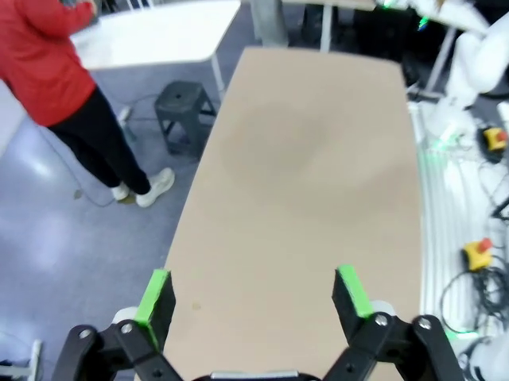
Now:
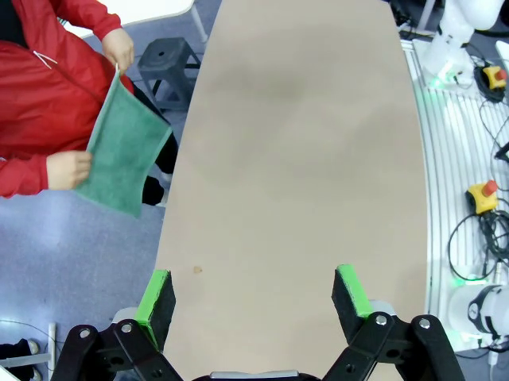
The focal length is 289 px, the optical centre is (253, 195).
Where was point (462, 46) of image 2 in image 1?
[465, 109]
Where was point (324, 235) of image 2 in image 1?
[321, 283]
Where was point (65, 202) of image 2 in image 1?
[67, 226]
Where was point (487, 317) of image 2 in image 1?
[475, 367]
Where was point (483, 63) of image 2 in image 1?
[484, 125]
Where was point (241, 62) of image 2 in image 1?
[256, 114]
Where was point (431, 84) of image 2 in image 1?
[433, 146]
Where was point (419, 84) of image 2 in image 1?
[422, 146]
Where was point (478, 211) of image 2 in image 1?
[472, 267]
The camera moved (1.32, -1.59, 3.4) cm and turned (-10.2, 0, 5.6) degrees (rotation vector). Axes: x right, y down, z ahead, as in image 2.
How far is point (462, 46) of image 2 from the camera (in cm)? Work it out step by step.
Match in image 1: (465, 109)
Lens distortion: too large to triangulate
Estimated depth ≈ 65.9 cm
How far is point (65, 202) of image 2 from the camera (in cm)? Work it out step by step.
Match in image 1: (67, 226)
Lens distortion: too large to triangulate
Estimated depth ≈ 174.5 cm
